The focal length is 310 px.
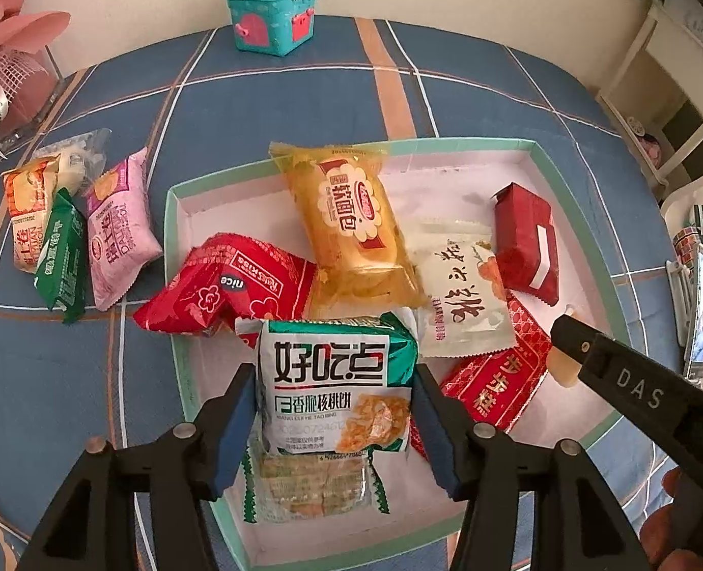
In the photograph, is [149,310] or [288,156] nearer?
[149,310]

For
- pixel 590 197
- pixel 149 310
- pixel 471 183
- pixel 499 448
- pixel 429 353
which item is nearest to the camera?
pixel 499 448

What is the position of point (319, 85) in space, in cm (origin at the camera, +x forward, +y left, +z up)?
(24.3, 2.6, 18.3)

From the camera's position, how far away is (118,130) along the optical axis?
208mm

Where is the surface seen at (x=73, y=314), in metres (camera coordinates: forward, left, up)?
(0.150, 0.188, -0.019)

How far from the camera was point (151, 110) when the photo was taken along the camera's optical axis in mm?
219

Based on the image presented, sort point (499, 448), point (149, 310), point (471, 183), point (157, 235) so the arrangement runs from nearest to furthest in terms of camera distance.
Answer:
point (499, 448) → point (149, 310) → point (157, 235) → point (471, 183)

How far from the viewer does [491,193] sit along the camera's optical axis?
0.223 meters

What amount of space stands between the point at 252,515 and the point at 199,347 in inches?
3.91

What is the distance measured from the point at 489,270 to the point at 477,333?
39mm

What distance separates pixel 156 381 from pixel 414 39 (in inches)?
17.50

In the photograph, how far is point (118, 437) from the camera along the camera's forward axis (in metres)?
0.137

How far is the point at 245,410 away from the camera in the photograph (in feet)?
0.310

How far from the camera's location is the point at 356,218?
14.6 cm

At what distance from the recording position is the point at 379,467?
152 mm

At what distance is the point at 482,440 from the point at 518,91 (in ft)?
1.289

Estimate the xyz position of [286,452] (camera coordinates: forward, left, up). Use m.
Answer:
(0.102, 0.023, -0.061)

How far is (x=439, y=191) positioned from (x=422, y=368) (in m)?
0.148

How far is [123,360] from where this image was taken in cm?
15.4

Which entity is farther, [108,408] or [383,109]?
[383,109]

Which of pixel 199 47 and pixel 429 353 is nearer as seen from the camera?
pixel 429 353

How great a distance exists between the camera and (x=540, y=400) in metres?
0.174

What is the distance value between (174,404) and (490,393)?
181 mm
